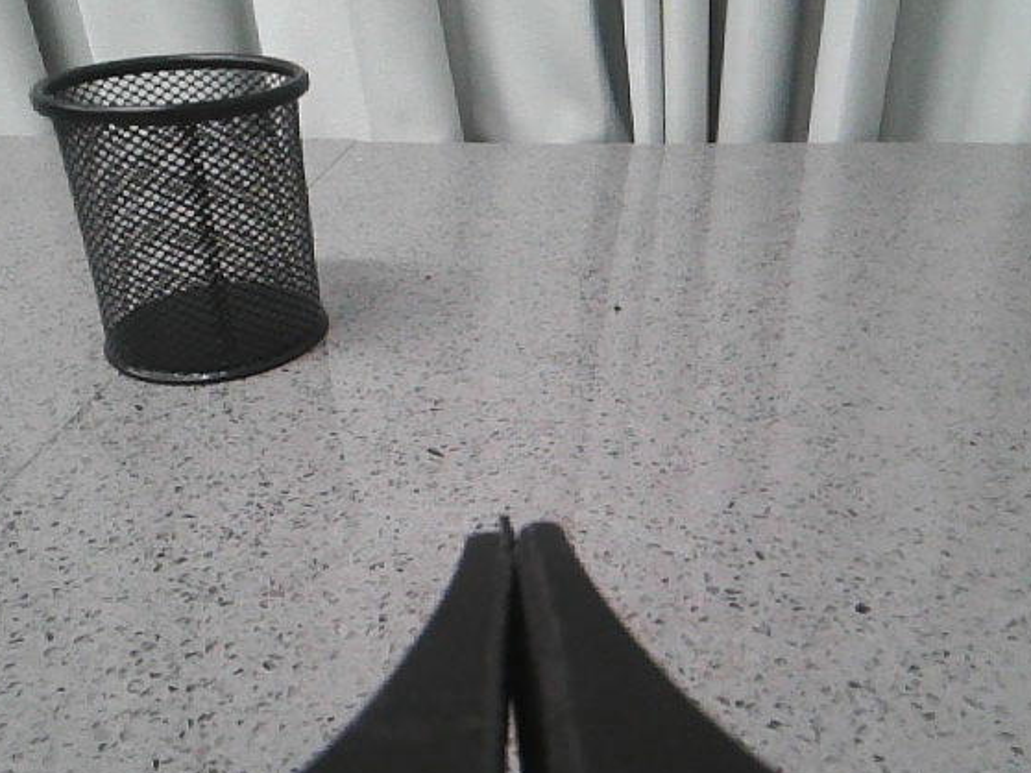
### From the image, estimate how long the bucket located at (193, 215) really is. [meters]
It comes to about 0.128 m.

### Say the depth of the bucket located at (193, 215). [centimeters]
It's roughly 29.9 cm from the lens.

